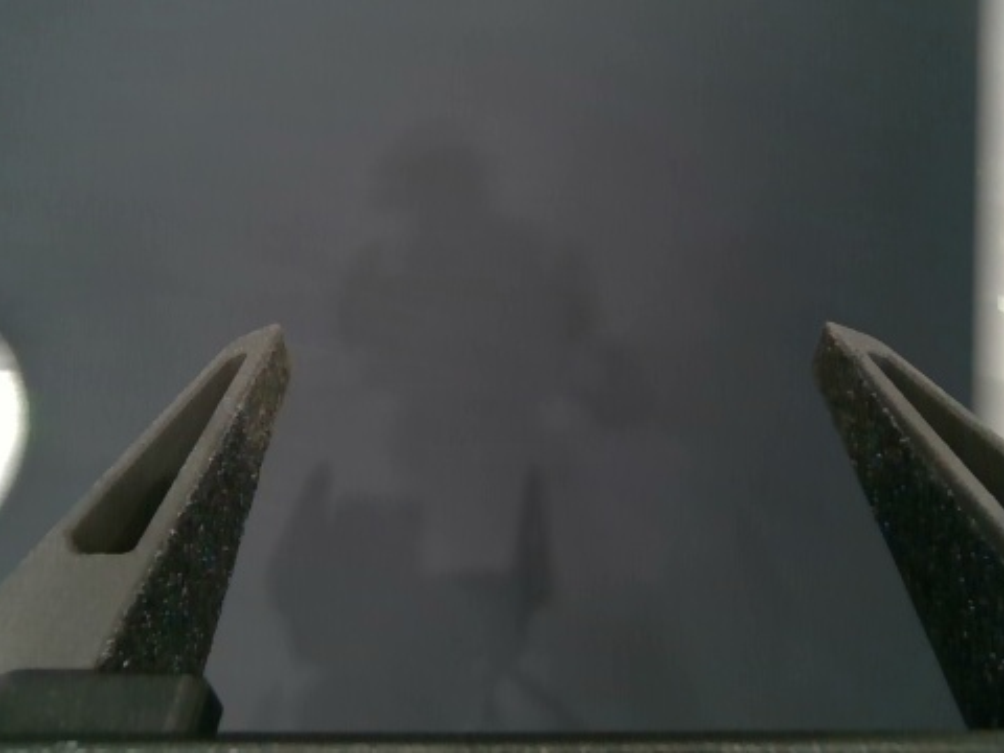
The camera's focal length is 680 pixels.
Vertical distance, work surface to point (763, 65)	1.7 cm.
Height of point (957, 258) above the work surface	2.2 cm.
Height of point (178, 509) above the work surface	25.8 cm.
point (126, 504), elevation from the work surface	25.3 cm.
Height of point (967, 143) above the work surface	2.5 cm.
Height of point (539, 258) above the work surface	0.0 cm.
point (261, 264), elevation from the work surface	0.0 cm.
